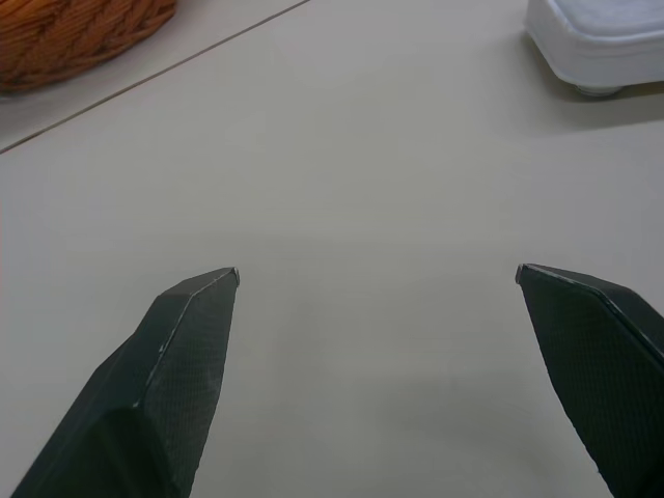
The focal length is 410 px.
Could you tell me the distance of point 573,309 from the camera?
7.8 cm

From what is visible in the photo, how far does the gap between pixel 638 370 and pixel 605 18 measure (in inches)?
5.90

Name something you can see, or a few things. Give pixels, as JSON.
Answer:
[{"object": "woven orange basket", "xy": [73, 36]}]

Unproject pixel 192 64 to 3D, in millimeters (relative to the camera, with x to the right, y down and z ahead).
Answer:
(-90, -120, 262)

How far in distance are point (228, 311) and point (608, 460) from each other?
0.078 m

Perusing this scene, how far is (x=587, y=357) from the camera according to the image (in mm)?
74

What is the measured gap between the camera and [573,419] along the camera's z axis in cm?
7.8

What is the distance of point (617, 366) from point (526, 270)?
34 millimetres

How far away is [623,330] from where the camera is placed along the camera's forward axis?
0.064 metres

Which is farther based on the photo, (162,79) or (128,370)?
(162,79)

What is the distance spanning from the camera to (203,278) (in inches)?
3.58

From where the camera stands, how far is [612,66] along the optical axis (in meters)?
0.156

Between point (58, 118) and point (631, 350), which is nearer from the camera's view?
point (631, 350)

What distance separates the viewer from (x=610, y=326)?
0.067 meters

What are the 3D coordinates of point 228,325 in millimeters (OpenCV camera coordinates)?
(-24, 17, 94)

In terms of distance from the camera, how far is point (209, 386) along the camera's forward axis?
7.7 centimetres
